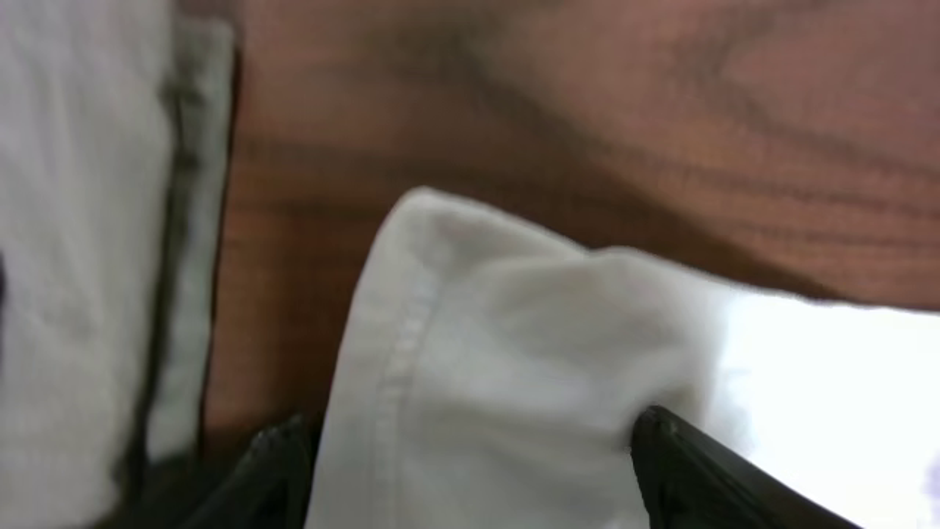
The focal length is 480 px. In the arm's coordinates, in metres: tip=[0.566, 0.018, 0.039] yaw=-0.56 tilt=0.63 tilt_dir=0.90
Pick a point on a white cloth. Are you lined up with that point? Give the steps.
White cloth: pixel (523, 335)
Going straight down, the gripper lands at: (461, 414)
Error right in the image ≈ 0.016 m
Error up in the image ≈ 0.020 m
Image right, in the arm's axes = (cos(yaw), sin(yaw)) = (cos(-0.56), sin(-0.56)) = (0.847, -0.531)
Image up, in the arm's axes = (-sin(yaw), cos(yaw)) = (0.531, 0.847)
Move = error right × image right + error up × image up = 0.016 × (0.847, -0.531) + 0.020 × (0.531, 0.847) = (0.024, 0.008) m
Goal = tip + move = (0.566, 0.018) + (0.024, 0.008) = (0.590, 0.026) m
Length of the move = √(0.024² + 0.008²) = 0.025 m
Lined up (within 0.02 m)? 0.025 ≥ 0.02, so no
